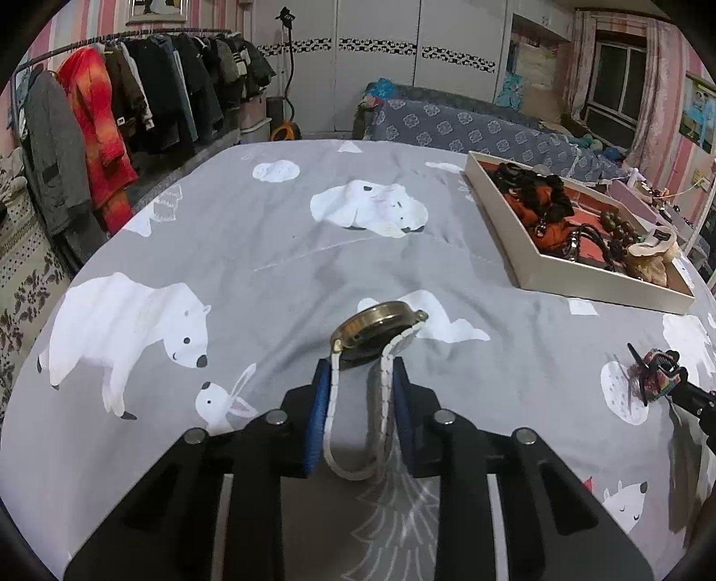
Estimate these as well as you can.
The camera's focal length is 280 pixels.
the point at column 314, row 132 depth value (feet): 9.7
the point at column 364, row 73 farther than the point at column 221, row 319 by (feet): 7.4
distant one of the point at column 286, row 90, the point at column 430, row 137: point at column 286, row 90
